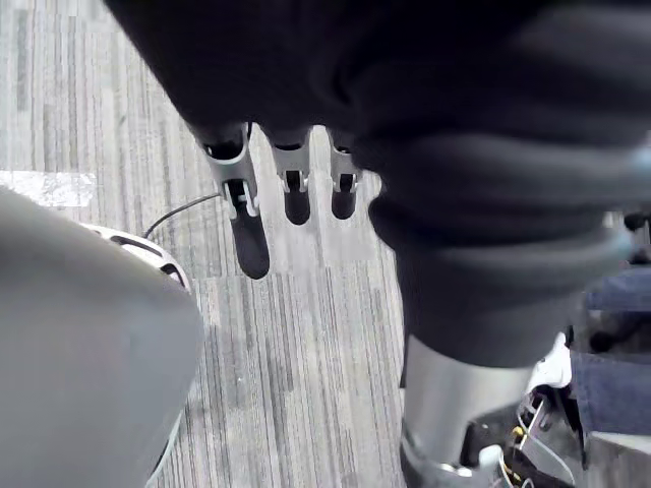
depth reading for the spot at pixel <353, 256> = 70.9 cm
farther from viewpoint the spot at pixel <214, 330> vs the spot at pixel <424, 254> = the spot at pixel <214, 330>
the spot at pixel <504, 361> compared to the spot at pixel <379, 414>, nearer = the spot at pixel <504, 361>
